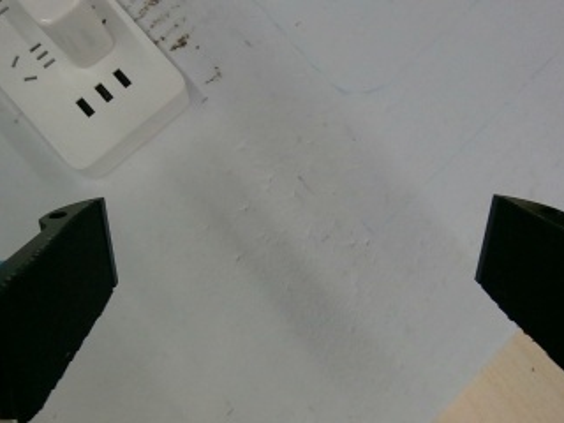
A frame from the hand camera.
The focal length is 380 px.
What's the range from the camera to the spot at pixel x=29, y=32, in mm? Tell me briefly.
From the viewpoint of this photo, the spot at pixel x=29, y=32 is 217 millimeters away.
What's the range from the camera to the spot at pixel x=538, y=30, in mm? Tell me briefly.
From the viewpoint of this photo, the spot at pixel x=538, y=30 is 307 millimeters away.
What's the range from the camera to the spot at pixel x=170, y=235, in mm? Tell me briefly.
From the viewpoint of this photo, the spot at pixel x=170, y=235 is 247 millimeters away.
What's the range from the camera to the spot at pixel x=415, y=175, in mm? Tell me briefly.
From the viewpoint of this photo, the spot at pixel x=415, y=175 is 280 millimeters away.
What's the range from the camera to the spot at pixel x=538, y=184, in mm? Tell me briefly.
From the viewpoint of this photo, the spot at pixel x=538, y=184 is 294 millimeters away.
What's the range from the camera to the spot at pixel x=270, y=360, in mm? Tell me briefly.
From the viewpoint of this photo, the spot at pixel x=270, y=360 is 250 millimeters away.
